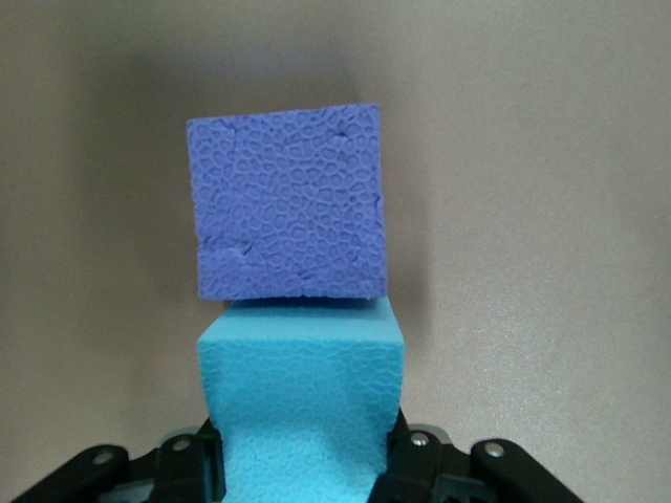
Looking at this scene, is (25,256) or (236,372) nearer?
(236,372)

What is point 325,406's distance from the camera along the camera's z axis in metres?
0.116

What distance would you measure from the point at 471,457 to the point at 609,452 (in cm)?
11.0

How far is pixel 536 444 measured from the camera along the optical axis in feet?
0.592

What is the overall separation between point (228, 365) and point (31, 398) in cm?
17.6

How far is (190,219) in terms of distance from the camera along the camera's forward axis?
0.647 ft

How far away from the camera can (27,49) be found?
0.678ft

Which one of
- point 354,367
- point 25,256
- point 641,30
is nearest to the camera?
point 354,367

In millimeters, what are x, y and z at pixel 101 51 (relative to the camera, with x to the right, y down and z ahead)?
(-118, -100, 200)

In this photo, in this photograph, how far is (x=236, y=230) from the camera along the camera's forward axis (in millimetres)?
129

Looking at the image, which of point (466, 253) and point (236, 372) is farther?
point (466, 253)

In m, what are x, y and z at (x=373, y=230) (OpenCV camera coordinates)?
(0.011, -0.007, 0.124)

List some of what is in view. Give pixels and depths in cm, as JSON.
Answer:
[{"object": "light blue block", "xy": [301, 389], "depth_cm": 11.5}]

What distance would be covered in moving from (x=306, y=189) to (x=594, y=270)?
13.1 cm

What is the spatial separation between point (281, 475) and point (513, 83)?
174 mm

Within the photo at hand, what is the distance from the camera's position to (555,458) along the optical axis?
180mm

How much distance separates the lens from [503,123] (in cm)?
17.4

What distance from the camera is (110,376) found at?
0.209 m
